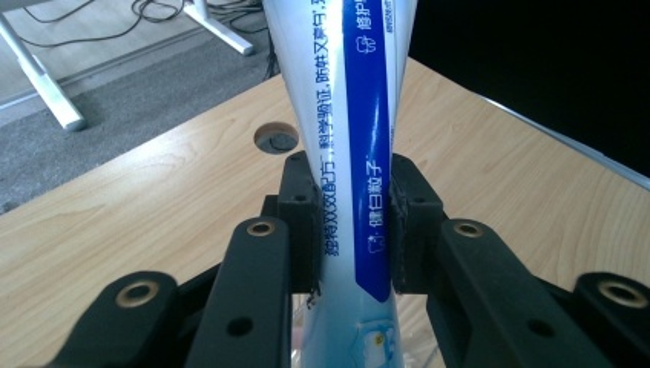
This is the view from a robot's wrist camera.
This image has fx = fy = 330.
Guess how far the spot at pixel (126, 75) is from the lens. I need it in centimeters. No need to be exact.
135

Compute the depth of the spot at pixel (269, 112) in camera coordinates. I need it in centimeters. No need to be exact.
39

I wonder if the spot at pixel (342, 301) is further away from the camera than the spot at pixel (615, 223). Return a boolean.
false

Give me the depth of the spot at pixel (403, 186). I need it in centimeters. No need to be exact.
9

